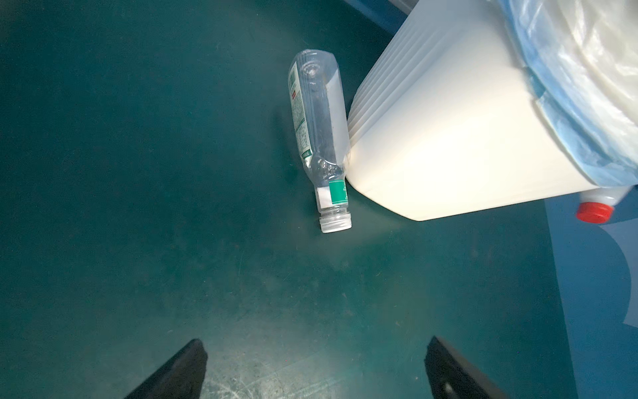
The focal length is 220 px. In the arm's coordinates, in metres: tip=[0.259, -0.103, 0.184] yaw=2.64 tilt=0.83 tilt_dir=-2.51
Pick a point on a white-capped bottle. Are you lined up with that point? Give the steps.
White-capped bottle: at (315, 89)
Going straight down, the gripper lands at: (245, 308)
Gap right in the image ~ 0.052 m
Gap up in the image ~ 0.235 m
Image right, in the arm's axes = (cos(yaw), sin(yaw)) = (cos(2.64), sin(2.64)) = (-0.877, 0.481)
Image up, in the arm's axes = (-sin(yaw), cos(yaw)) = (-0.481, -0.877)
Move = gap right * image right + gap up * image up = 0.052 * (-0.877, 0.481) + 0.235 * (-0.481, -0.877) = (-0.159, -0.181) m
Target = tip + move = (0.259, -0.103) + (-0.159, -0.181) = (0.100, -0.284) m
Distance to move = sqrt((-0.159)**2 + (-0.181)**2) = 0.241 m
Lined up (within 0.02 m)? 0.241 >= 0.02, so no
